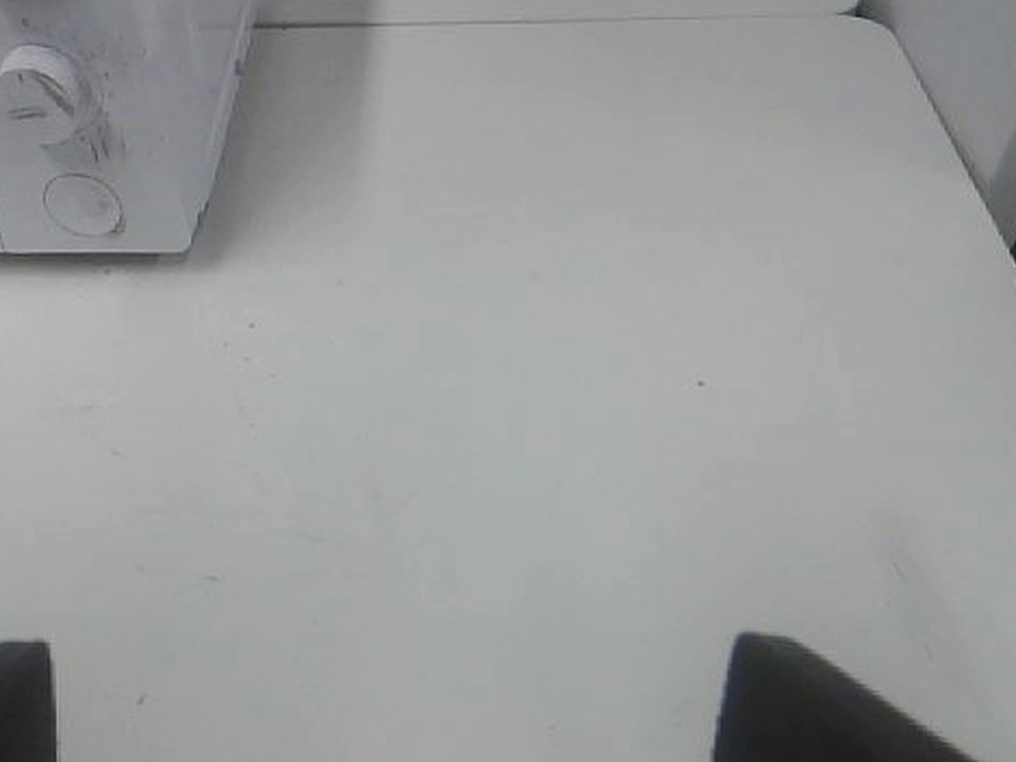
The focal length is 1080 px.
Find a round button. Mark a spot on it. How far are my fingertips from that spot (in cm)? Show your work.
Where the fingertips would meet: at (386, 714), depth ≈ 12.0 cm
Round button: at (85, 205), depth ≈ 51.0 cm
Forward = object depth - fingertip depth = 51.0 - 12.0 = 39.0 cm
Right of the fingertips ≈ -14.0 cm
Down from the fingertips ≈ -13.8 cm
Straight-line distance = sqrt(forward^2 + right^2 + down^2) = sqrt(39.0^2 + (-14.0)^2 + (-13.8)^2) = 43.7 cm
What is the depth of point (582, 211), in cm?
56.7
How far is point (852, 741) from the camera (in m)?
0.093
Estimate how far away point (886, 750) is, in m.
0.091
